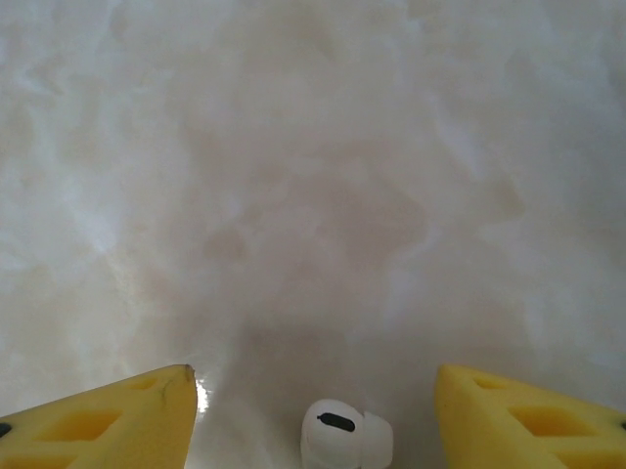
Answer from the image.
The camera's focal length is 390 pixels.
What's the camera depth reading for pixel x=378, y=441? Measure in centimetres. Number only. 9.6
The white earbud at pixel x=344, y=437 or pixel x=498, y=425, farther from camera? white earbud at pixel x=344, y=437
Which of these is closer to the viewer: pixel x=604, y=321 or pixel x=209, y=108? pixel x=604, y=321
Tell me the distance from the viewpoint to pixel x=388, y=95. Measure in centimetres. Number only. 11.2
